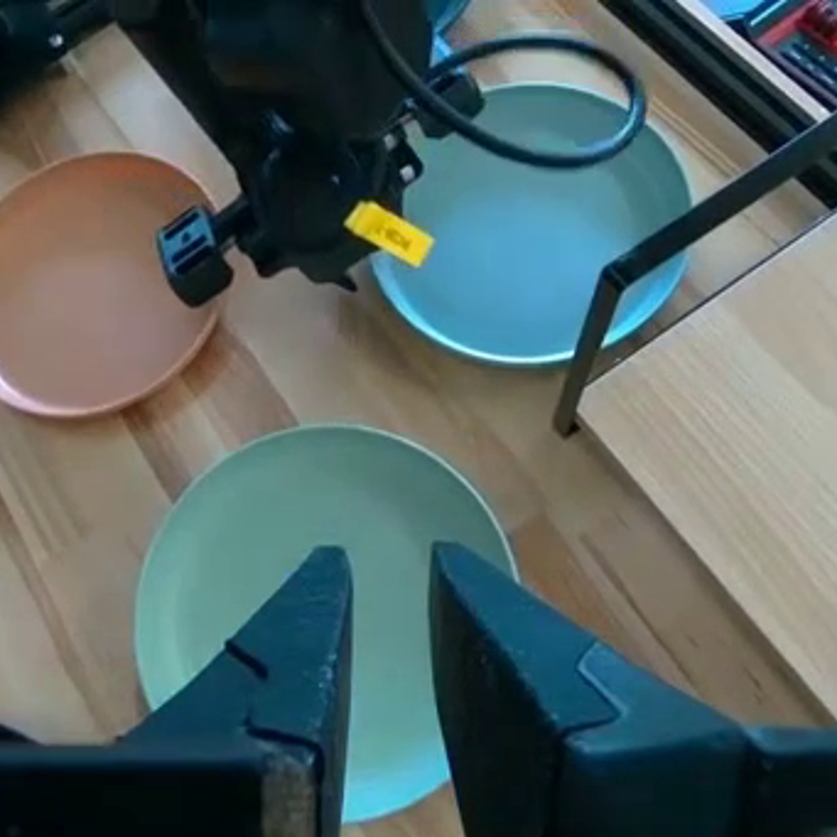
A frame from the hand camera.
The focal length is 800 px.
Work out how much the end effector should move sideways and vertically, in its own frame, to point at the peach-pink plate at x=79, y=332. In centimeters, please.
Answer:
16.4 left and 5.7 down
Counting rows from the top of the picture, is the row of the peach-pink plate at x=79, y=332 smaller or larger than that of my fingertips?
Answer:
smaller
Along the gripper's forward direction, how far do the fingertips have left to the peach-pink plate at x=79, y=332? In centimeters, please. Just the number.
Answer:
41.1
